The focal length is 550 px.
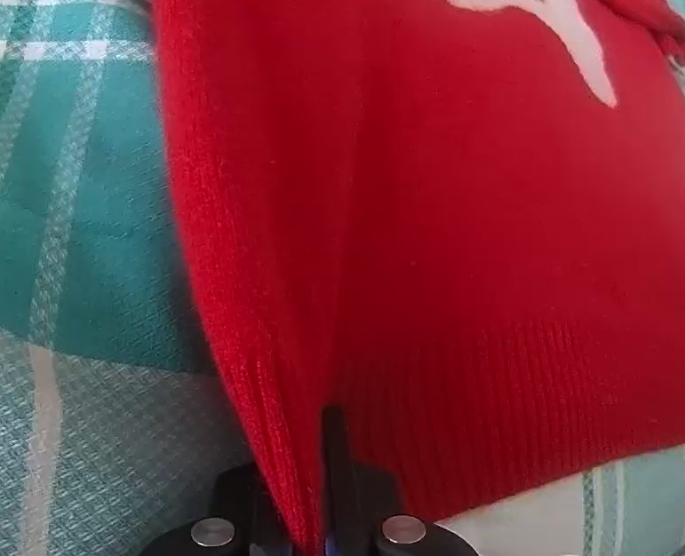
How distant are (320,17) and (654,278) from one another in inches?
6.63

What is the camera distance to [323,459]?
0.096 metres

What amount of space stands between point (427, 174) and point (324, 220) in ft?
0.139

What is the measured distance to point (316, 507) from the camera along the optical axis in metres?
0.088

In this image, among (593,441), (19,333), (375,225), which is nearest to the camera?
(19,333)

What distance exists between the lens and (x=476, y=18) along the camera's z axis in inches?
7.75

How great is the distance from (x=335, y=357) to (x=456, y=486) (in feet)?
0.148

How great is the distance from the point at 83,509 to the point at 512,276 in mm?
127

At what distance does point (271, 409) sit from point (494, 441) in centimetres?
7.0

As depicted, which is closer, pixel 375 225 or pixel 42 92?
pixel 42 92

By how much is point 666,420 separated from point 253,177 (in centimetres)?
18.6

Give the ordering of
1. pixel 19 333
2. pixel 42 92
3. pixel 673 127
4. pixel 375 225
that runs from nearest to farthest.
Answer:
pixel 19 333 → pixel 42 92 → pixel 375 225 → pixel 673 127

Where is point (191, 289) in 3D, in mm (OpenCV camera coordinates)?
(-27, 2, 94)

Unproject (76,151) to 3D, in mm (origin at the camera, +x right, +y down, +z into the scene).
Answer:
(-53, -26, 100)

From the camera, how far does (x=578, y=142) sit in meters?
0.201

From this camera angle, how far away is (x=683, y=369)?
8.12 inches

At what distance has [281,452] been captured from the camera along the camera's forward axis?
0.090 meters

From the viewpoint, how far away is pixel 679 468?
189mm

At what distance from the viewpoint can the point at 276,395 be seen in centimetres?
9.3

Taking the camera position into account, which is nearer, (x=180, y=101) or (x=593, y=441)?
(x=180, y=101)

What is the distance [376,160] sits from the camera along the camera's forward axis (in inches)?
5.60

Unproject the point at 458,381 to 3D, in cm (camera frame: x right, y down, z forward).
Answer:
(2.9, 2.6, 13.4)

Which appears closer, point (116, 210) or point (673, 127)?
point (116, 210)
